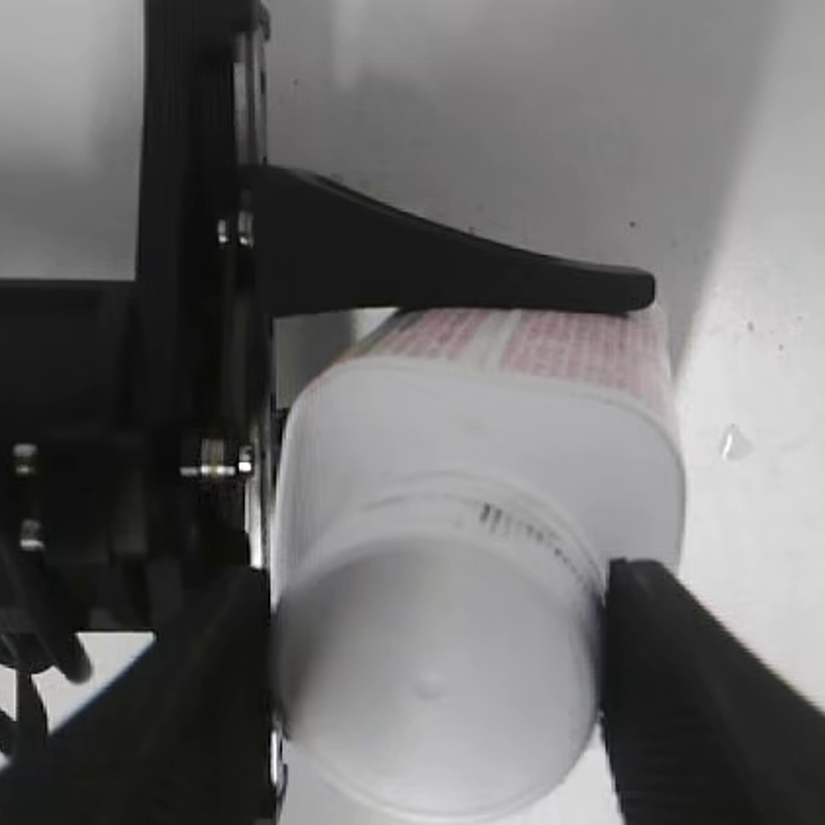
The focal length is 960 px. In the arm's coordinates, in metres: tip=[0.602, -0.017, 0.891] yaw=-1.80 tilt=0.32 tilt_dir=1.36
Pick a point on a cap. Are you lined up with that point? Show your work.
Cap: pixel (432, 677)
Where the gripper would land: (442, 635)
Error right in the picture ≈ 0.003 m
Error up in the picture ≈ 0.005 m, after correcting for the viewing angle (in raw pixels, the point is below the landing spot)
Picture right, in the arm's axes = (cos(yaw), sin(yaw)) = (cos(-1.80), sin(-1.80)) = (-0.227, -0.974)
Picture up, in the arm's axes = (-sin(yaw), cos(yaw)) = (0.974, -0.227)
Move = error right × picture right + error up × picture up = 0.003 × (-0.227, -0.974) + 0.005 × (0.974, -0.227) = (0.004, -0.004) m
Goal = tip + move = (0.602, -0.017) + (0.004, -0.004) = (0.606, -0.021) m
Distance to move = √(0.004² + (-0.004)²) = 0.006 m
Lined up (within 0.02 m)? 0.006 < 0.02, so yes
